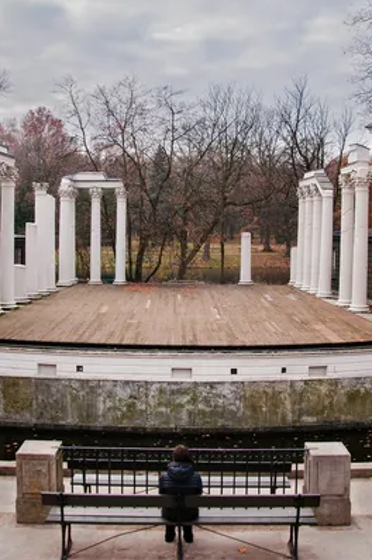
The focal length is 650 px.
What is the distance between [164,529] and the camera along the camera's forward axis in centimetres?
746

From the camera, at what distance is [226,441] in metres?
14.2

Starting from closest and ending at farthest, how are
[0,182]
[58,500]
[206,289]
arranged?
[58,500]
[0,182]
[206,289]

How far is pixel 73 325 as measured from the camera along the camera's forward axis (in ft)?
62.4

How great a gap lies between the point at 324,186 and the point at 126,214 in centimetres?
1186

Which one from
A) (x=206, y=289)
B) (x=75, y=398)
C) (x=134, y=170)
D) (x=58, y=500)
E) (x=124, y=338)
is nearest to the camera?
(x=58, y=500)

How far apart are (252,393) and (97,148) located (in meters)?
26.9

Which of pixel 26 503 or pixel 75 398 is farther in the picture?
pixel 75 398

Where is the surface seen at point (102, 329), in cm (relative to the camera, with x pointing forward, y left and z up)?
(1841, 237, -140)

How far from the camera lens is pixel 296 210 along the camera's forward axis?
41570 millimetres

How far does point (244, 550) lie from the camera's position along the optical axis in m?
6.83

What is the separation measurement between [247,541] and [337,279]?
89.9 feet

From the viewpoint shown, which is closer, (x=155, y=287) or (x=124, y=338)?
(x=124, y=338)

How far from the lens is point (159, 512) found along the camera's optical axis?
23.2 ft

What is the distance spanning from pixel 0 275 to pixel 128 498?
53.7 feet

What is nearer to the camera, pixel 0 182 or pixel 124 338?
pixel 124 338

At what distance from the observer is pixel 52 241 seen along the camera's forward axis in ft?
92.7

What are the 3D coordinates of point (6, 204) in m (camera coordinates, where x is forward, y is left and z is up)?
(21.96, 6.15, 2.58)

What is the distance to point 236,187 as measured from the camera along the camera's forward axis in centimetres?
3937

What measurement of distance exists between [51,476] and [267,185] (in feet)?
116

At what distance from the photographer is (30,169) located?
45.0 metres

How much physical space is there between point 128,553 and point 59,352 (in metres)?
9.24

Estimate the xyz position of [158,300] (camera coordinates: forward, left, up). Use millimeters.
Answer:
(25420, 1077, -786)
